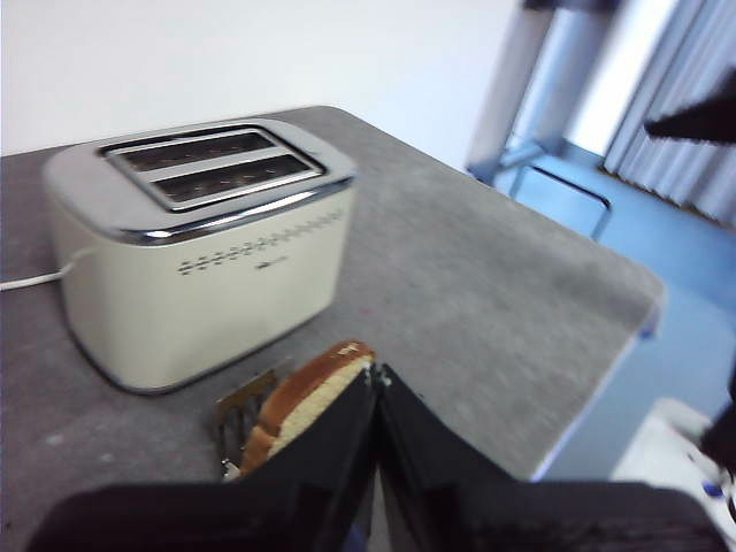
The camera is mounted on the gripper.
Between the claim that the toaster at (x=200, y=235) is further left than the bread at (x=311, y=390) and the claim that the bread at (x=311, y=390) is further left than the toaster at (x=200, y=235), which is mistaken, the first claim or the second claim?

the second claim

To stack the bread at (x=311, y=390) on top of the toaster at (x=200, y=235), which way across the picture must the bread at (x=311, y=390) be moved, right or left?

left

